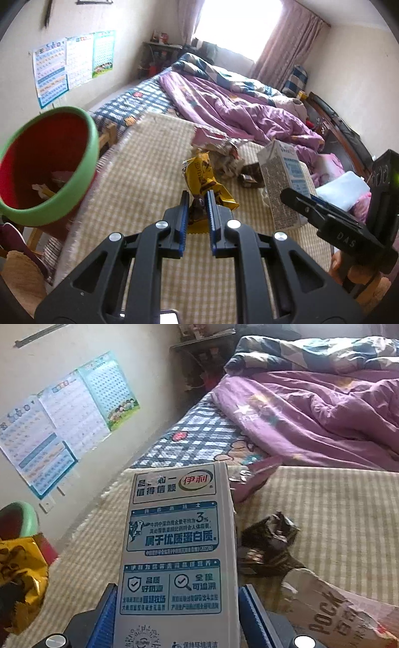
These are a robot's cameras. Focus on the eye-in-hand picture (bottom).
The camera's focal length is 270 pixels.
Is the camera more than 0.1 m away from the table seen at (375, 537)? (Y/N) Y
From the viewpoint of this shot, is the spot at (85, 380) under 1 m away? (Y/N) N
Estimate the depth separation of the crumpled dark wrapper seen at (268, 545) relative to the torn pink Pocky box seen at (345, 620). [m] Leave out the unit. 0.07
How far away from the viewer does the spot at (55, 349) sit? [m] Leave out the unit. 1.50
In this image, which is closer: the spot at (135, 416) or the spot at (220, 386)? spot at (220, 386)
The spot at (152, 332) is less than 5 m from camera, true? (Y/N) Y
Are the camera and the spot at (81, 604) separated by more than 0.1 m? (Y/N) Y
Please report the distance between the lens and the spot at (99, 389). [m] Leave out the unit. 1.88
